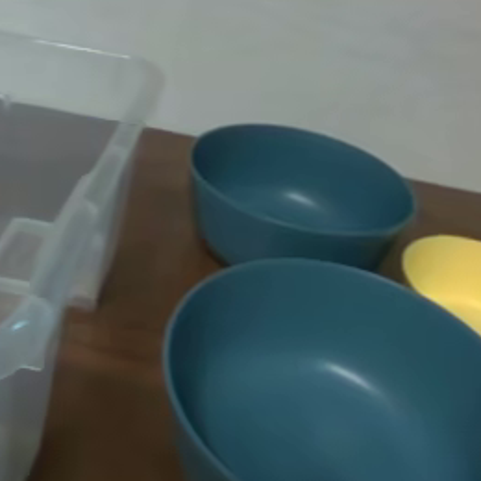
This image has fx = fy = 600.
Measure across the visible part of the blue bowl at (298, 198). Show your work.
Physical size: about 15.7 cm
Edges: (195, 192), (414, 198)
Apparent size = sqrt((414 - 195)^2 + (198 - 192)^2) = 219 px
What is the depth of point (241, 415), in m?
0.318
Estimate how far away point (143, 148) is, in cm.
58.3
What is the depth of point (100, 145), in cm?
40.0
